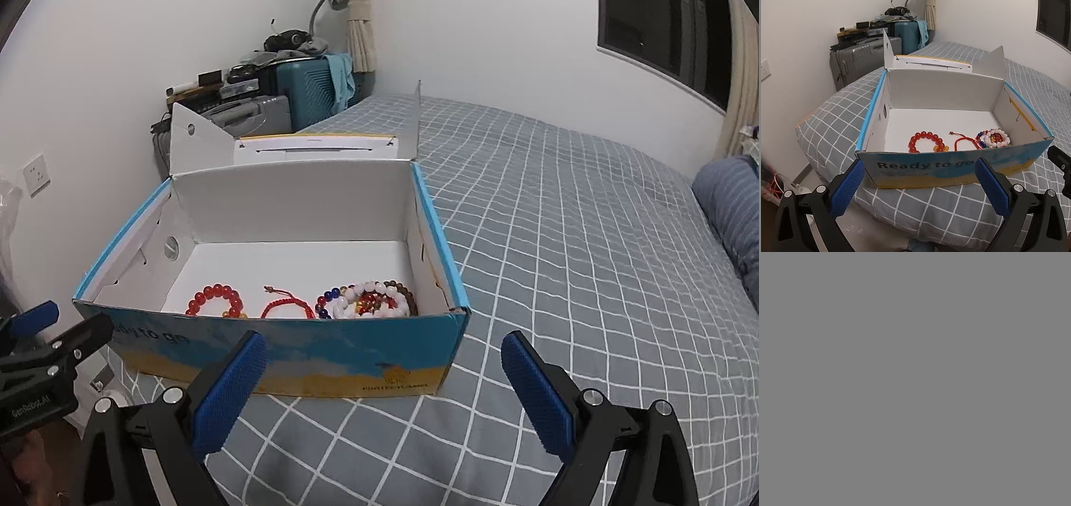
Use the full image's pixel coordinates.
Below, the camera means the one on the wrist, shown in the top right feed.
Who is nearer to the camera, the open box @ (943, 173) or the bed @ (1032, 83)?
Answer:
open box
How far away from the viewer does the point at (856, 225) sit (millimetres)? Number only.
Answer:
612
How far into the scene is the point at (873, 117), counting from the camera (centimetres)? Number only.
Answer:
20.1
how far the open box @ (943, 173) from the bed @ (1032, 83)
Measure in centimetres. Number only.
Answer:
103.6
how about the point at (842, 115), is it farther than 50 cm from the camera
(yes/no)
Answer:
No
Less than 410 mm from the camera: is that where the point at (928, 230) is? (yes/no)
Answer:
Yes
